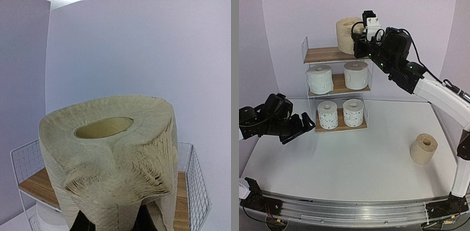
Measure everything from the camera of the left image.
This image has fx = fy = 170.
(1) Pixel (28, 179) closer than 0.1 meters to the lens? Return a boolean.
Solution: False
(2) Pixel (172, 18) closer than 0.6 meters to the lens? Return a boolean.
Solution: True
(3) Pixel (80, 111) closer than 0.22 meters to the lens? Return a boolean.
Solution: True
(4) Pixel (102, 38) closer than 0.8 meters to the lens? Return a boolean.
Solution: True
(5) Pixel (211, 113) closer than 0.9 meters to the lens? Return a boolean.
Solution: True
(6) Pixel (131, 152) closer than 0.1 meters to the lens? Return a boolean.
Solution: True
